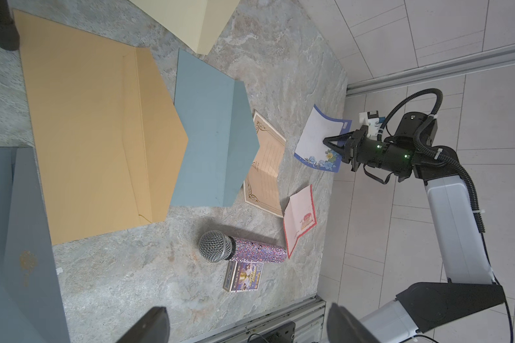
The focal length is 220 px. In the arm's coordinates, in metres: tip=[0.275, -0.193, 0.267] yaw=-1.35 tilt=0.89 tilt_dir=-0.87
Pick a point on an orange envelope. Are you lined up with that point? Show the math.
Orange envelope: at (109, 133)
Spot straight below the gripper: (96, 220)
Gap right in the image ≈ 0.018 m
Gap up in the image ≈ 0.099 m
Image right, in the arm's axes = (cos(yaw), sin(yaw)) = (cos(-1.35), sin(-1.35)) = (0.219, -0.976)
Image up, in the arm's axes = (-sin(yaw), cos(yaw)) = (0.976, 0.219)
Move = gap right × image right + gap up × image up = 0.018 × (0.219, -0.976) + 0.099 × (0.976, 0.219) = (0.101, 0.004) m
New position = tip + move = (0.275, -0.193) + (0.101, 0.004) = (0.376, -0.189) m
Distance to move = √(0.101² + 0.004²) = 0.101 m
Lined up (within 0.02 m)? 0.101 ≥ 0.02, so no
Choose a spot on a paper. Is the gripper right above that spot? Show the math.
Paper: at (261, 190)
Spot straight below the gripper: (96, 220)
Gap right in the image ≈ 0.281 m
Gap up in the image ≈ 0.013 m
Image right, in the arm's axes = (cos(yaw), sin(yaw)) = (cos(-1.35), sin(-1.35)) = (0.219, -0.976)
Image up, in the arm's axes = (-sin(yaw), cos(yaw)) = (0.976, 0.219)
Move = gap right × image right + gap up × image up = 0.281 × (0.219, -0.976) + 0.013 × (0.976, 0.219) = (0.074, -0.271) m
New position = tip + move = (0.275, -0.193) + (0.074, -0.271) = (0.349, -0.464) m
Distance to move = √(0.074² + (-0.271)²) = 0.281 m
Lined up (within 0.02 m)? 0.281 ≥ 0.02, so no
